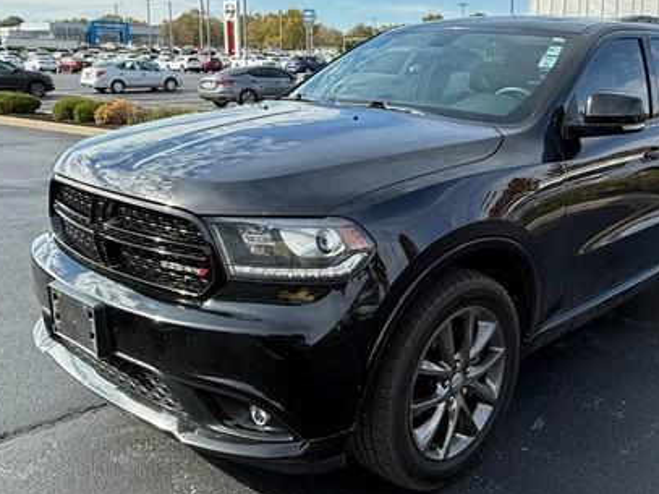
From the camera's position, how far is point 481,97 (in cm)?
324

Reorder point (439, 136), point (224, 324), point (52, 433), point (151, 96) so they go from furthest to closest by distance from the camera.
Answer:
point (151, 96), point (52, 433), point (439, 136), point (224, 324)

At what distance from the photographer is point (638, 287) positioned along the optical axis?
3.74 meters

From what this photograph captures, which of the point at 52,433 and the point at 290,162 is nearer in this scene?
the point at 290,162

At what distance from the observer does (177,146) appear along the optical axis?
9.07 ft

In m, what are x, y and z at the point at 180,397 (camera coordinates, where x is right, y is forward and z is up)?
(-0.46, 2.45, -0.48)

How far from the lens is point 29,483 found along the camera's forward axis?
2.99 meters

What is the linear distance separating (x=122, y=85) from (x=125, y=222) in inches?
1250

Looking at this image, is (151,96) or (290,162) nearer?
(290,162)

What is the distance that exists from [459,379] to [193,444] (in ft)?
3.15

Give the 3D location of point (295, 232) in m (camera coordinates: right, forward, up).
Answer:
(-0.10, 2.26, 0.05)

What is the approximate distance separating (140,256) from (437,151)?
1.09 m

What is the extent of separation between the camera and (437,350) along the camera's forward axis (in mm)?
2655

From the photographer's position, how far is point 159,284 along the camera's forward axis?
2.52 metres

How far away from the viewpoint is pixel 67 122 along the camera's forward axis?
1603 centimetres

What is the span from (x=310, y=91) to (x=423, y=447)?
2.14 metres

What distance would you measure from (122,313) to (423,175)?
1098 mm

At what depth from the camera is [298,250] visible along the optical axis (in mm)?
2266

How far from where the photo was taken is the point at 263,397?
7.49 ft

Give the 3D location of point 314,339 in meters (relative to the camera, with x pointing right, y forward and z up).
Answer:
(-0.04, 2.23, -0.27)

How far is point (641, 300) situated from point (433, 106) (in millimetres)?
2438

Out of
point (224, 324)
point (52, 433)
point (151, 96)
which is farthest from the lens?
point (151, 96)

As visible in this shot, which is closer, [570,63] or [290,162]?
[290,162]
